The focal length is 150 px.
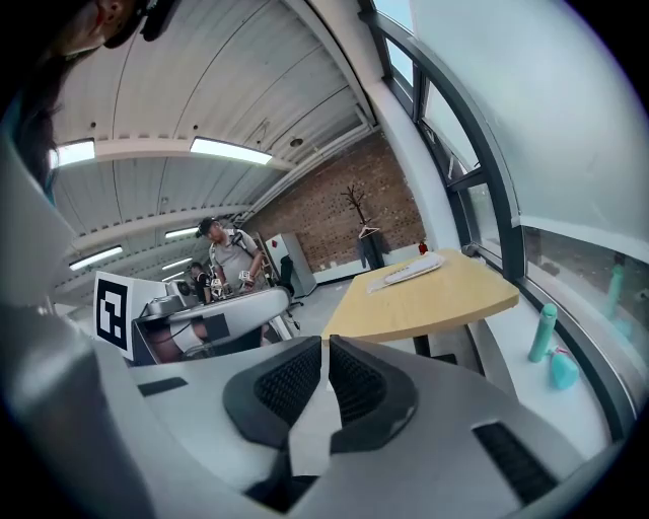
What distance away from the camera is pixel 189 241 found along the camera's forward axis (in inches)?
151.32

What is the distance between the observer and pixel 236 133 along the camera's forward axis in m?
1.551

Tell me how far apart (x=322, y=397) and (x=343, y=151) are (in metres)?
3.639

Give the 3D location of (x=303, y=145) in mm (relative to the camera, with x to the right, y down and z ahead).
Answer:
(-436, -2239, 2526)

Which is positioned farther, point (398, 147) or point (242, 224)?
point (242, 224)

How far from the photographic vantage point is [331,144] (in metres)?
2.265

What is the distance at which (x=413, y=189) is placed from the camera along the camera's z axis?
196.0 cm

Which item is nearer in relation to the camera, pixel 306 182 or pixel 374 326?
pixel 374 326

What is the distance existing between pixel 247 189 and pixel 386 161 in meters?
3.057

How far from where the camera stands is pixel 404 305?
0.458 m

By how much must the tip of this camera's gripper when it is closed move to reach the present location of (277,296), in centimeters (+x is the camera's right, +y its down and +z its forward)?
(-3.7, -2.2, 2.4)

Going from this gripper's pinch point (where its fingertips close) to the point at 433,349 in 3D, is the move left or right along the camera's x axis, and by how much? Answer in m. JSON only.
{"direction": "right", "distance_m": 0.830}

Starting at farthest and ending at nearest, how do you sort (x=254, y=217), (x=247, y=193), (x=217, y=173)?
(x=254, y=217), (x=247, y=193), (x=217, y=173)

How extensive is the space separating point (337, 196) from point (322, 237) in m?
0.945

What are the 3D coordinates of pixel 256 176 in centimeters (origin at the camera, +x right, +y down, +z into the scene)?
(-150.7, -181.6, 287.7)

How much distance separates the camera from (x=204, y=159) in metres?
1.674

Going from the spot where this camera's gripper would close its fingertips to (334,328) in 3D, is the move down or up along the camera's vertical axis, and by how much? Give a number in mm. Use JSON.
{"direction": "down", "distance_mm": 181}

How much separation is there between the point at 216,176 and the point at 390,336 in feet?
10.886

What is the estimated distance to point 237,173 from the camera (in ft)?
8.099

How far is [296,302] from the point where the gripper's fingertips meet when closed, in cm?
298.4

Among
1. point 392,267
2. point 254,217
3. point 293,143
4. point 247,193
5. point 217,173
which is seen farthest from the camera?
point 254,217

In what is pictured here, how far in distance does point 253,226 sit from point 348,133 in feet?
11.519

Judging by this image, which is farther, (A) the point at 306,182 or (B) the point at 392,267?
(A) the point at 306,182

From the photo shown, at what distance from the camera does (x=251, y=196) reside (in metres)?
3.635

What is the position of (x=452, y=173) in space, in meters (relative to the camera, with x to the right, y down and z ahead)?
(1.267, -0.880, 1.151)

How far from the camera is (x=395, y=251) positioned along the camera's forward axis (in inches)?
107.74

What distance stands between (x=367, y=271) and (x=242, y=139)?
3.201 metres
